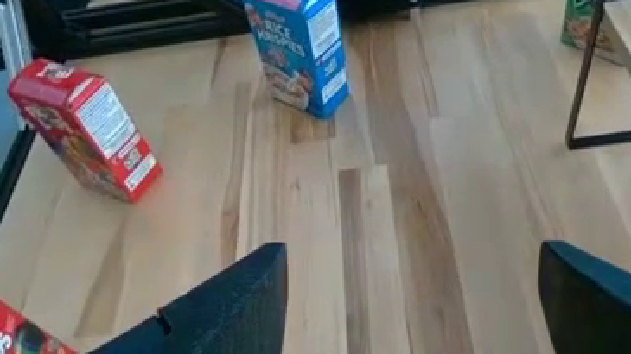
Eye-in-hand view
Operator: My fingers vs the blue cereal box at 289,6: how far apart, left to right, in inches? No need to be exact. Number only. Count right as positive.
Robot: -3
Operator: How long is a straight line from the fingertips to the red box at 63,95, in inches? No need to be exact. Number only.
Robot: 16
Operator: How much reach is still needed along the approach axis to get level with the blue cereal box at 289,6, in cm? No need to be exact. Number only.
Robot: 38
